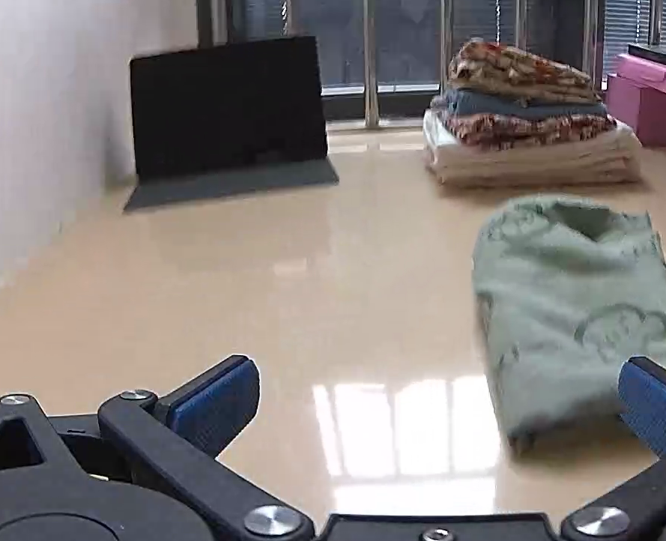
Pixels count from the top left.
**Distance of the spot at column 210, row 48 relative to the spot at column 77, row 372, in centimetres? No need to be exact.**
~56 centimetres

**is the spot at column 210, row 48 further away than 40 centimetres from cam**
yep

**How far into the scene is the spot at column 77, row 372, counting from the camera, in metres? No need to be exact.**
~0.39 metres

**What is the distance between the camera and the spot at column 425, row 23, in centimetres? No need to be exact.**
~89 centimetres

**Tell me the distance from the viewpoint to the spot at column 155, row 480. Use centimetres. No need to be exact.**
~8 centimetres

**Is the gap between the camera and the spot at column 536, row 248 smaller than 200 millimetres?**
nope

